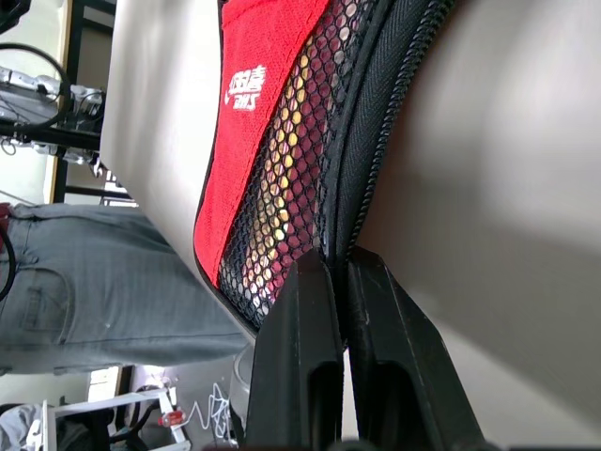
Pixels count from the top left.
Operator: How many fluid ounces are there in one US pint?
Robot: 16 US fluid ounces
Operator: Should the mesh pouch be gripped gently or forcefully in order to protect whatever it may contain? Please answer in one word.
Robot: Gently
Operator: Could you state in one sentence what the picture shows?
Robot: The picture shows black gripper fingers at the edge of a red and black zippered mesh pouch on a light-coloured surface, with part of a person in the background.
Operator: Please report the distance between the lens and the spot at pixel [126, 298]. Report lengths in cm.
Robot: ~63.9 centimeters.
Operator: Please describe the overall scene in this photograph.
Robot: A black gripper is positioned at the edge of a red and black mesh pouch that rests on a smooth, pale surface. To the left, a person in grey trousers is partly visible. Cables and other equipment can be seen in the background.
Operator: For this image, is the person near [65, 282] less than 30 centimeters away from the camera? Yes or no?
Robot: No.
